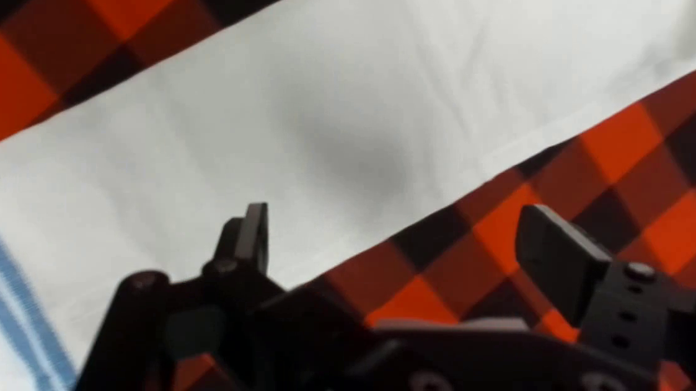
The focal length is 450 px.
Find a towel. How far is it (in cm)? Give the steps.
Position in the image: (255, 112)
Opposite edges: (232, 26), (349, 257)
Span in pixels = sqrt((349 - 232)**2 + (257 - 26)**2) = 259 px
Physical span ~ 14.1 cm
Distance = focal length * physical span / span in pixels = 450 * 14.1 / 259 = 24.5 cm
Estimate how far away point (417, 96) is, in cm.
24.7
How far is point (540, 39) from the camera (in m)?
0.251
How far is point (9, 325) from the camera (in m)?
0.240
